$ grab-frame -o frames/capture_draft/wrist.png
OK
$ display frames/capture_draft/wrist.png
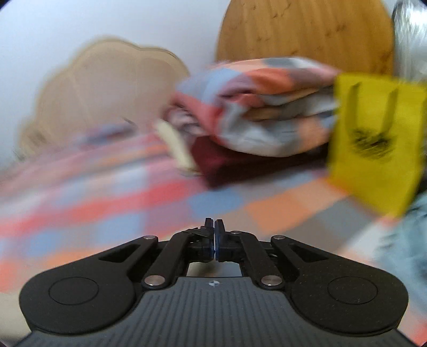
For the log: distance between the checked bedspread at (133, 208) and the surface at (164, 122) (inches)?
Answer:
25.3
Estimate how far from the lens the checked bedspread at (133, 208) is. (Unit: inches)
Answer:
16.6
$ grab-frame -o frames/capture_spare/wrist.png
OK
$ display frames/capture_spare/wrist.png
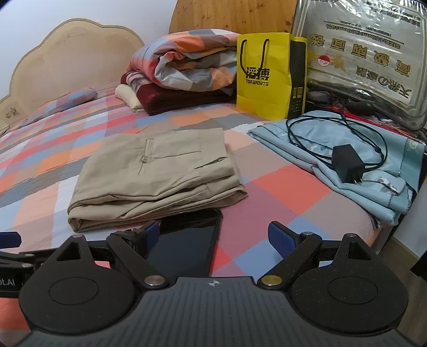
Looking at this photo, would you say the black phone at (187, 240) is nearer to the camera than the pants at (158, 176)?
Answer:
yes
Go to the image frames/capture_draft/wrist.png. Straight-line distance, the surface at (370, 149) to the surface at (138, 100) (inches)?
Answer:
61.3
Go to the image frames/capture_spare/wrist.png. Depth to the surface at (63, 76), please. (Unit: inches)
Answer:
45.6
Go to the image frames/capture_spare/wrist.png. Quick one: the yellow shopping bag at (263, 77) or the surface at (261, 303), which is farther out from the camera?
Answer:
yellow shopping bag at (263, 77)
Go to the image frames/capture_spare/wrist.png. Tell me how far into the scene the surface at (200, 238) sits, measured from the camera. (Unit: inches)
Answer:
7.4
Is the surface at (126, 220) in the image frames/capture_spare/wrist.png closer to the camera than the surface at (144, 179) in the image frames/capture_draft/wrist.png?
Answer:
yes
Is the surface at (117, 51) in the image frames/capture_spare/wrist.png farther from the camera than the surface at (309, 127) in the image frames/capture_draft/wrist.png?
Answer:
yes
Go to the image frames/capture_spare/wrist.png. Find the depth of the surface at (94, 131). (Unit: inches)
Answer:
21.3
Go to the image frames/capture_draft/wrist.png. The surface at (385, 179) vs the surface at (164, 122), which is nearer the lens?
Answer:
surface at (385, 179)
